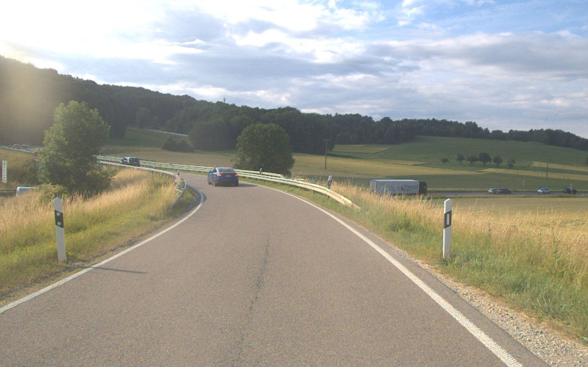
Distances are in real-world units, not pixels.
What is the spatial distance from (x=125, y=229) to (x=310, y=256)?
6024 millimetres

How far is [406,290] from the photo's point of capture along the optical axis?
23.5 feet

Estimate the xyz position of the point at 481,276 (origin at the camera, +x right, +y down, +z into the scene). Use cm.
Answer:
(255, 121, 754)

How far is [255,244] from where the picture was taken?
11.8m

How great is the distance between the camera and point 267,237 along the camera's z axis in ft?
42.4

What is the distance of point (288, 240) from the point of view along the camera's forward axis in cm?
1251

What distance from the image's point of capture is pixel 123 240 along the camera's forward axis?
40.8 feet

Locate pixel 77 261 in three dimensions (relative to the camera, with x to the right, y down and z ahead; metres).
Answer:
(-3.79, 1.30, 9.87)

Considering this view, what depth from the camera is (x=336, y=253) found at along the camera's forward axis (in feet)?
34.1

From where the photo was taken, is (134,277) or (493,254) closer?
(134,277)

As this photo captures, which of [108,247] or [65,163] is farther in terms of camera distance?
[65,163]

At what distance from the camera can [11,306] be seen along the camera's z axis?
654 cm

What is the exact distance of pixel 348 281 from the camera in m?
7.72

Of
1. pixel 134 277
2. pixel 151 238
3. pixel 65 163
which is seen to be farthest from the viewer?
pixel 65 163

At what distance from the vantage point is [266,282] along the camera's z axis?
25.2 ft

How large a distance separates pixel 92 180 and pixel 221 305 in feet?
138

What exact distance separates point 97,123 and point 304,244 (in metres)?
37.7

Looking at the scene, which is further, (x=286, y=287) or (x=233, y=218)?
(x=233, y=218)

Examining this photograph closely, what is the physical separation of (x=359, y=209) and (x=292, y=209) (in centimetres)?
469

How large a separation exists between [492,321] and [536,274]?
2652 mm

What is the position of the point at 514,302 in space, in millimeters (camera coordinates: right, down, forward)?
(2533, 1302, 6411)

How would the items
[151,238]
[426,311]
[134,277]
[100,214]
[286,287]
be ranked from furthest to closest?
[100,214] > [151,238] > [134,277] > [286,287] > [426,311]

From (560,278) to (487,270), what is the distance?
0.94 metres
